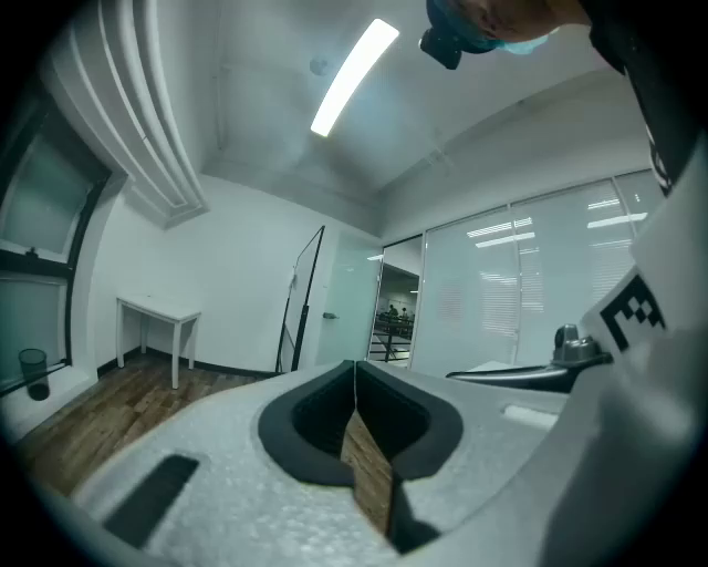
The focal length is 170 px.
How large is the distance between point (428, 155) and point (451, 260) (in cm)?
167.1

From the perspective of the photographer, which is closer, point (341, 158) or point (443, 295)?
point (443, 295)

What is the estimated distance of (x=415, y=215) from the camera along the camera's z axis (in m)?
2.49

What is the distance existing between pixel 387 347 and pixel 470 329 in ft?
5.67

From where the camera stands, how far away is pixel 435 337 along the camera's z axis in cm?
176.2

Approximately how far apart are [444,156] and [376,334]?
2.89 metres

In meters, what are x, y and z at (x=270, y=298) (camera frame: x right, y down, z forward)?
(-1.104, 0.231, 2.065)

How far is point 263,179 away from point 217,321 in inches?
83.65

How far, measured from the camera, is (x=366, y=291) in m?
2.76

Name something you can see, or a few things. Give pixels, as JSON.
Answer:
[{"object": "narrow leaning panel", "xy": [300, 302]}]

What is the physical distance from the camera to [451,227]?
1907mm

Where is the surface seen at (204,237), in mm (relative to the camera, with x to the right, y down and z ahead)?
(-1914, -556, 1673)

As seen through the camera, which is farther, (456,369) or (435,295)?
(435,295)

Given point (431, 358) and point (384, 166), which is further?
point (384, 166)

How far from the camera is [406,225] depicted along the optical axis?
2606 mm

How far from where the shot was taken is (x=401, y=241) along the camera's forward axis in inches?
105.06

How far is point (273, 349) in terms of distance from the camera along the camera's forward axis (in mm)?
2046

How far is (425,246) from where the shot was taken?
2.18 m
